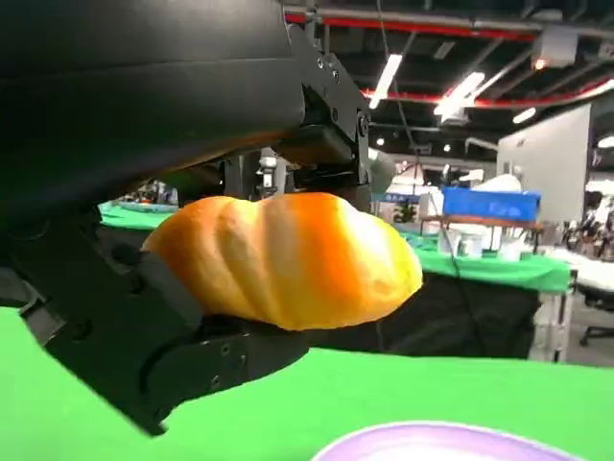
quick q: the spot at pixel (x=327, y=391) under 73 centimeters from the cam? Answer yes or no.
yes
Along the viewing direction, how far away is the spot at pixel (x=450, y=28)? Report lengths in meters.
It's about 4.344 meters away.
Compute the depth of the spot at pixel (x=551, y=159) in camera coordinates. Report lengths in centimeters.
Looks like 125.6 centimeters.
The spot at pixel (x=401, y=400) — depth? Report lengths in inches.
Roughly 12.9 inches from the viewpoint.
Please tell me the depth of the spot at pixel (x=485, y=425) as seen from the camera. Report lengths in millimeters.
Depth: 295 millimeters.
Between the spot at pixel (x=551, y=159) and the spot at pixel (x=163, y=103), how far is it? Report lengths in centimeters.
The distance is about 146.6 centimeters.
